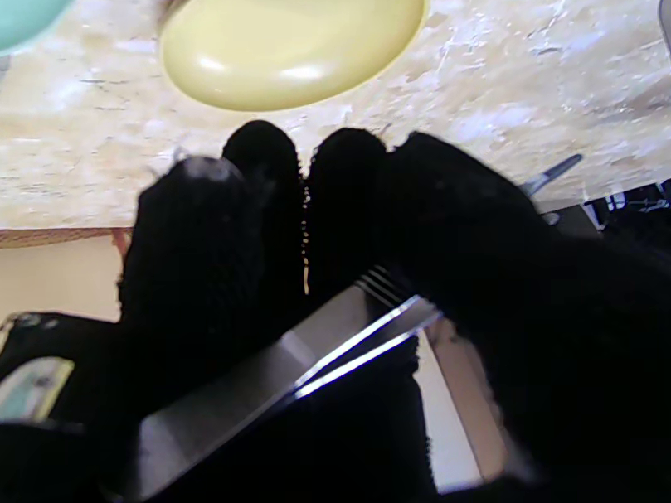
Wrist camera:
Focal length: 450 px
How far from the camera would you say pixel (407, 2) is? Give it in cm. Answer in a sentence. That's 16.4 cm.
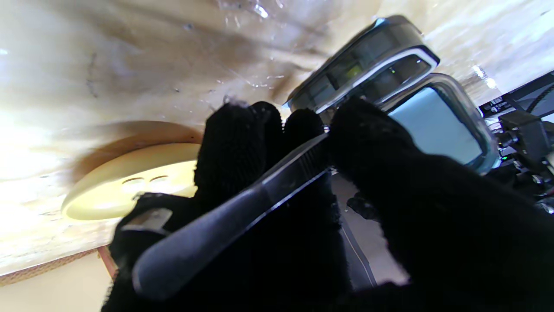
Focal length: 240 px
How far from the camera would you say the tweezers seen at (242, 207) is? Give it in cm. Answer in a sentence. That's 7.0 cm.
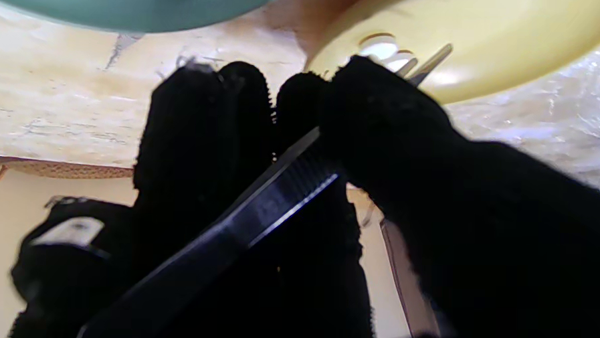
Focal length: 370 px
How far from the camera would you say the pills seen at (384, 47) is? Give it in cm. Answer in a sentence. That's 14.8 cm.
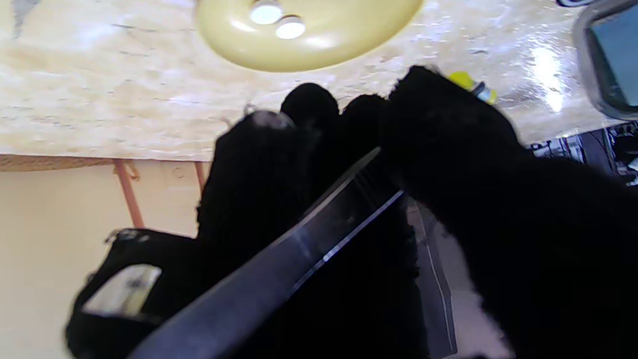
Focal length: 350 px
How far from the camera would you say the tweezers seen at (265, 284) is? Give it in cm. Answer in a sentence. That's 6.5 cm.
